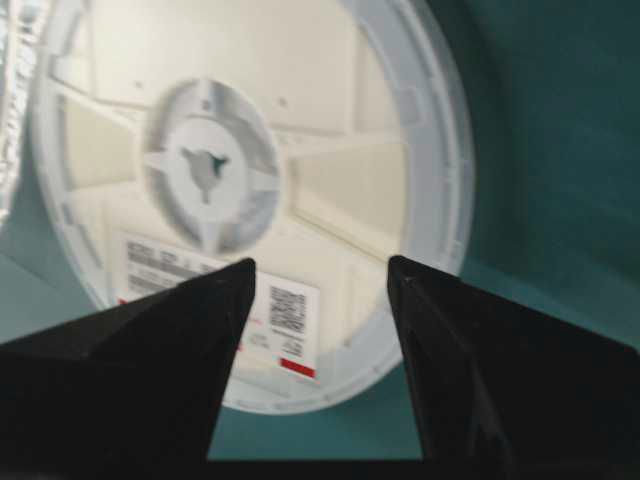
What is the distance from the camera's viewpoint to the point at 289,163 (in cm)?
19.6

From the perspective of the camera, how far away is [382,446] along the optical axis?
8.59 inches

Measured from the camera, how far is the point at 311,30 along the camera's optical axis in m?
0.18

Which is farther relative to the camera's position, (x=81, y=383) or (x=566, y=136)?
(x=566, y=136)

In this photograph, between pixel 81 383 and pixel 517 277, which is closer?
pixel 81 383

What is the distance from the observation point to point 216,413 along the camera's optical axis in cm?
13.6

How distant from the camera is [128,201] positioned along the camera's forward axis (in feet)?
0.78

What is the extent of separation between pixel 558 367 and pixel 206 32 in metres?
0.16

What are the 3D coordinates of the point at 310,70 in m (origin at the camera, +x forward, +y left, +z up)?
(0.183, 0.002, 0.050)

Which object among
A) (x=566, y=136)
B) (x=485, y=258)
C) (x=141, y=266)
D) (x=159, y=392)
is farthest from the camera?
(x=141, y=266)

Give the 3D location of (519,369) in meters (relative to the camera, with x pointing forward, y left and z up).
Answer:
(0.081, -0.025, -0.015)

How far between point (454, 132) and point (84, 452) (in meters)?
0.12

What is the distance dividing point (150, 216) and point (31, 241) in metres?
0.09

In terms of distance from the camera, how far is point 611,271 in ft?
0.53

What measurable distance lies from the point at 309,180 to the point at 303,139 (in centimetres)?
1.2

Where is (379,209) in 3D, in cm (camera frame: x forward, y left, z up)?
(18.5, -1.8, 1.1)

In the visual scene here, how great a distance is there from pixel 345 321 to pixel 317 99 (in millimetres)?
67

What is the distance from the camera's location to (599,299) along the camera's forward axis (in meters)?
0.17

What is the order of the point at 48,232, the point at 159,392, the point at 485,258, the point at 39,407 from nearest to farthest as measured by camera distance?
the point at 39,407 < the point at 159,392 < the point at 485,258 < the point at 48,232

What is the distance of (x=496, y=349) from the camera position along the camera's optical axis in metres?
0.09

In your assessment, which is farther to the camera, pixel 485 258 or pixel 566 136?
pixel 485 258

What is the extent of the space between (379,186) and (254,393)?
0.300 feet

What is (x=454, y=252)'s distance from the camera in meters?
0.18
